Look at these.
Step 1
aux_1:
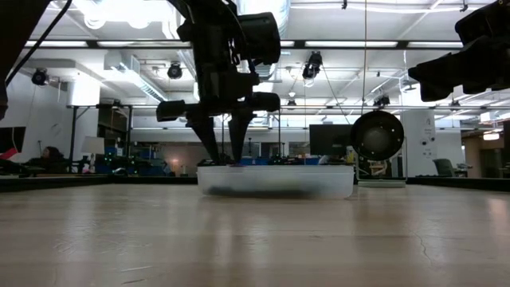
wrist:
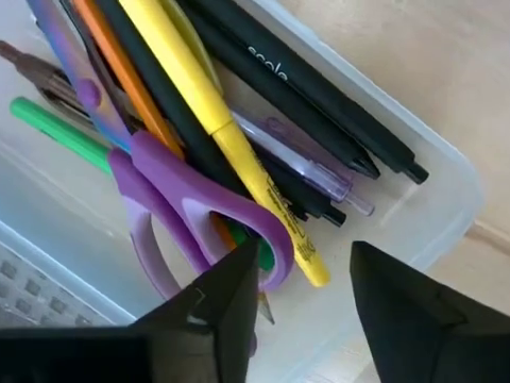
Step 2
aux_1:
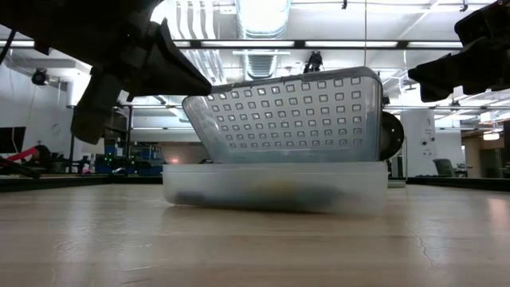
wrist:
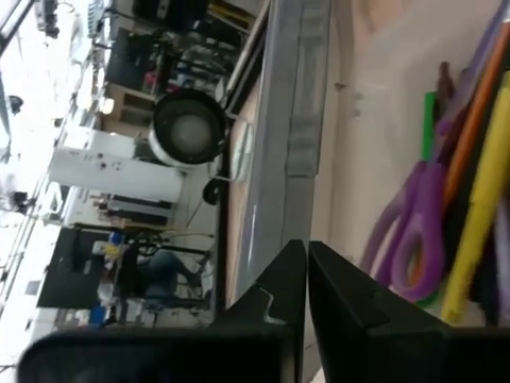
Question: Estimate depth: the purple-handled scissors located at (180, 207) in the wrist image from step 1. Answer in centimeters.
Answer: ~12.0 cm

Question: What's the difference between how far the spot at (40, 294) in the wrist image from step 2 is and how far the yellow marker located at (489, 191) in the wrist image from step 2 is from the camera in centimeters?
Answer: ~269.6 cm

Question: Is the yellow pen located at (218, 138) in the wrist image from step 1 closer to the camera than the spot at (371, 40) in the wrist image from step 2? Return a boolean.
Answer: true

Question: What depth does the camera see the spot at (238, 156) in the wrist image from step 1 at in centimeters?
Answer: ~11.9 cm

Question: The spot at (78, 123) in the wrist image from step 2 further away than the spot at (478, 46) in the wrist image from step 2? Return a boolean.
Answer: true

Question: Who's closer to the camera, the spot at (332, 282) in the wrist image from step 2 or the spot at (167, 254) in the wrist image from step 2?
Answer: the spot at (332, 282) in the wrist image from step 2

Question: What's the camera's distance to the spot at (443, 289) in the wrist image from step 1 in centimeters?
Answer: ~7.0 cm

